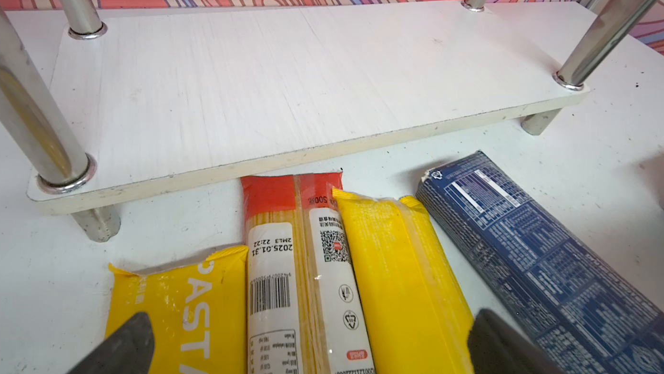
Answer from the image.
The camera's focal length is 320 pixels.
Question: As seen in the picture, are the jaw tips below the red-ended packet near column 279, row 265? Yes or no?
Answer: Yes.

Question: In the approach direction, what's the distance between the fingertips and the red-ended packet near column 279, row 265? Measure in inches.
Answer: 3.9 inches.

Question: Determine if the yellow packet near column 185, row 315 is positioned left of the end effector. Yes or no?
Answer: Yes.

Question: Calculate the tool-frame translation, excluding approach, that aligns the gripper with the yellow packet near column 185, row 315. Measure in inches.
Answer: Left by 2.8 inches and down by 3.1 inches.

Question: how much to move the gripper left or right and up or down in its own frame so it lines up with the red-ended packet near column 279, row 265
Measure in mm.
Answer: Left by 18 millimeters and down by 75 millimeters.

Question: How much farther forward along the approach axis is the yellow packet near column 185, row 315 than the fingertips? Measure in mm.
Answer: 67 millimeters.

